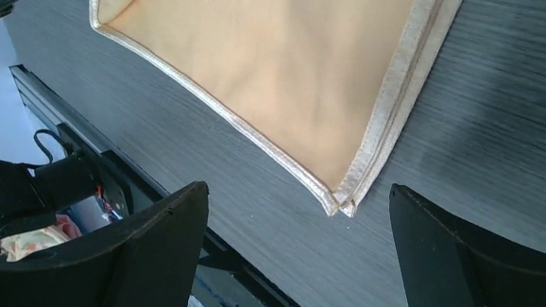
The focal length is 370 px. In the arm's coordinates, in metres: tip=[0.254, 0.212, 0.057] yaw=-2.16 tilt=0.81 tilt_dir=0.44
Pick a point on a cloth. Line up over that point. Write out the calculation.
Cloth: at (305, 28)
Where the gripper would land: (358, 153)
Error right in the picture ≈ -0.035 m
Error up in the picture ≈ 0.054 m
Picture right, in the arm's axes = (cos(yaw), sin(yaw)) = (cos(-2.16), sin(-2.16)) = (-0.556, -0.831)
Picture up, in the arm's axes = (-sin(yaw), cos(yaw)) = (0.831, -0.556)
Move = error right × picture right + error up × picture up = -0.035 × (-0.556, -0.831) + 0.054 × (0.831, -0.556) = (0.064, -0.001) m
Goal = tip + move = (0.254, 0.212) + (0.064, -0.001) = (0.318, 0.211) m
Distance to move = √(0.064² + (-0.001)²) = 0.064 m
Lined up before the move (within 0.02 m)? 0.064 ≥ 0.02, so no
